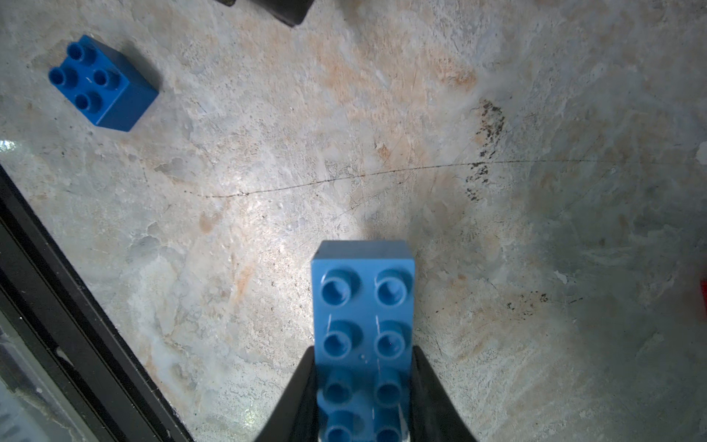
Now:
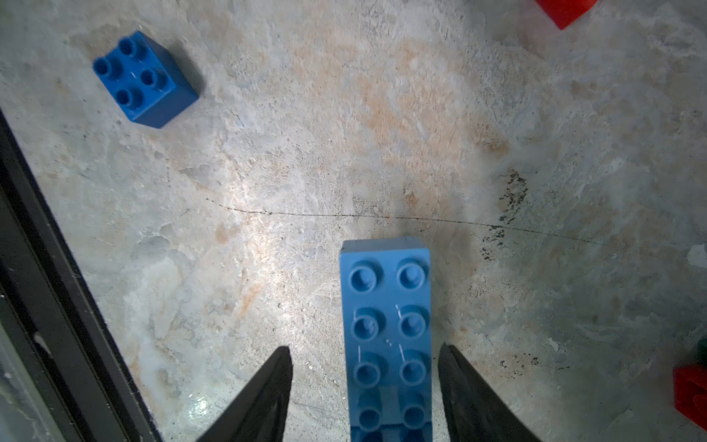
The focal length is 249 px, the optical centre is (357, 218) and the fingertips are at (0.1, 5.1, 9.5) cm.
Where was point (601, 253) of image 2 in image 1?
[598, 171]
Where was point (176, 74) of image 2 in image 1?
[131, 73]
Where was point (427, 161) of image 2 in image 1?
[393, 109]
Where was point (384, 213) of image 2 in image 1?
[359, 171]
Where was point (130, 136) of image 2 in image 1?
[103, 144]
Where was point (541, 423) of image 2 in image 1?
[561, 361]
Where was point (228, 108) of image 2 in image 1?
[188, 97]
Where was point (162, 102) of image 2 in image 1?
[121, 101]
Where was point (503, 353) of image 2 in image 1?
[509, 294]
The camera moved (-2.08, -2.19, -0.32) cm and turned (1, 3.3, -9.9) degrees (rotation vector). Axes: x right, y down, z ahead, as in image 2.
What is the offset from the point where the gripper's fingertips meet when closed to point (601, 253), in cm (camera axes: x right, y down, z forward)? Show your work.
In image 1: (598, 171)
Lens distortion: small, but non-square pixels can throw off triangulation
Depth ≈ 16.9 cm
Right of the camera ≈ 16.6 cm
Down from the camera ≈ 2.2 cm
Offset = (right, down, depth) - fingertips = (16.6, 2.2, 16.9) - (0.1, 5.1, 9.5) = (16.5, -2.9, 7.4) cm
If I closed now, would that point be between the fingertips? no
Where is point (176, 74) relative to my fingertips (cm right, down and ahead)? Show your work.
In image 1: (131, 73)
Lens distortion: small
Without the rotation = (131, 73) rotated by (-1, -3.3, 9.9) degrees = (136, 32)
Shift in y = 32 - 74 = -42 px
Pixels from centre = 32 - 218 = -186 px
Depth = (focal length × move down - pixels from centre × move ahead) / shift = (249 × (-2.19) - (-186) × (-0.32)) / (-42) = (-545.31 - 59.52) / (-42) = -604.83 / (-42) = 14.4 cm
Right of the camera ≈ -10.6 cm
Down from the camera ≈ -7.8 cm
Offset = (right, down, depth) - fingertips = (-10.6, -7.8, 14.4) - (0.1, 5.1, 9.5) = (-10.7, -12.9, 4.9) cm
If I closed now, would that point be between the fingertips? no
